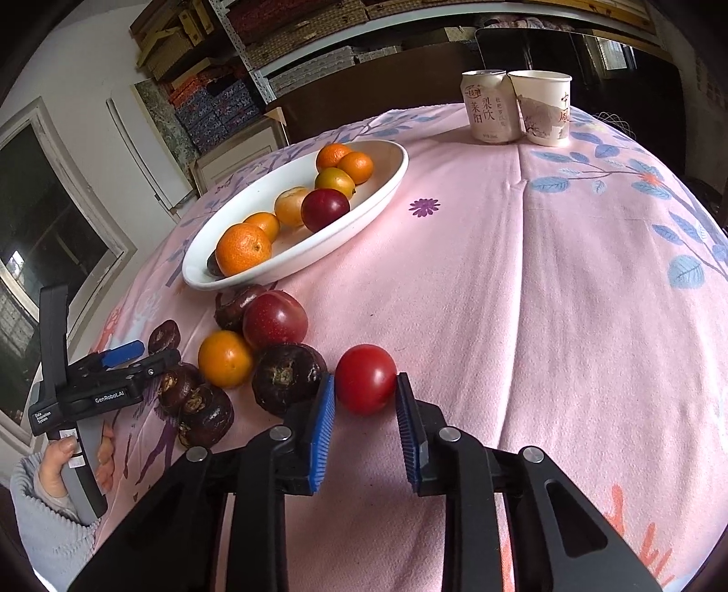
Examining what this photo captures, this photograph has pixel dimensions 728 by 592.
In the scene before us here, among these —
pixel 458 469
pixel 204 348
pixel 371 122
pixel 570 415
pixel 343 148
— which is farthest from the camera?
pixel 371 122

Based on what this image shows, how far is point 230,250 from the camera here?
192mm

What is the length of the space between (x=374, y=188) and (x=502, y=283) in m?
0.167

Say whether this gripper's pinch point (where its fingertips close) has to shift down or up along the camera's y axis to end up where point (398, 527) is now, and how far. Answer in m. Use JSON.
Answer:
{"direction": "down", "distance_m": 0.050}

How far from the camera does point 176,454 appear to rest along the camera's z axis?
0.146 metres

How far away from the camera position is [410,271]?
0.582 ft

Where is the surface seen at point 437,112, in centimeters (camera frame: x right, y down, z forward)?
(12.5, -34.4, 38.9)

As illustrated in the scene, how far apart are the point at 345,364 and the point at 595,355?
0.387 feet

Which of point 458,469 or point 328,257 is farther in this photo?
point 328,257

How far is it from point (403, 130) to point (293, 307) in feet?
1.201

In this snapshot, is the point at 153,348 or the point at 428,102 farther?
the point at 428,102

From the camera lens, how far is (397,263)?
0.611 feet

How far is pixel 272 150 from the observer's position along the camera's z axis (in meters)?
1.064

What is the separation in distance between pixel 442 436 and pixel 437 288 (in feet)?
0.334

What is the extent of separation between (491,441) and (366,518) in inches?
2.40

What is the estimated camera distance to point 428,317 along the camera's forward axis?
15.0 cm

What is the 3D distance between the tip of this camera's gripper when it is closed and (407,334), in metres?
0.037

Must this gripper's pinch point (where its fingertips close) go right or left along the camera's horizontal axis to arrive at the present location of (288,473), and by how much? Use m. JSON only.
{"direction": "left", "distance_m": 0.022}

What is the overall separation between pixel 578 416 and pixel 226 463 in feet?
0.432

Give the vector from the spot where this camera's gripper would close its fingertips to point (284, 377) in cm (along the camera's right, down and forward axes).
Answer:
(-4.2, -0.3, 0.3)

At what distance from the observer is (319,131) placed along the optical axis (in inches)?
40.32

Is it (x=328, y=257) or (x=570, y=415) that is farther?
(x=328, y=257)

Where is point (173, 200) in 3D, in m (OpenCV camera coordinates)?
(-1.054, -0.601, 1.180)

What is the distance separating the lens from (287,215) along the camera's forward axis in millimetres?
234

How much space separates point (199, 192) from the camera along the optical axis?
4.145ft

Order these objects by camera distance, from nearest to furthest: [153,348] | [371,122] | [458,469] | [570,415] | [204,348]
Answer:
[458,469] < [570,415] < [204,348] < [153,348] < [371,122]

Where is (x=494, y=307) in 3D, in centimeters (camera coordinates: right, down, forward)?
(6.7, -0.2, 13.7)
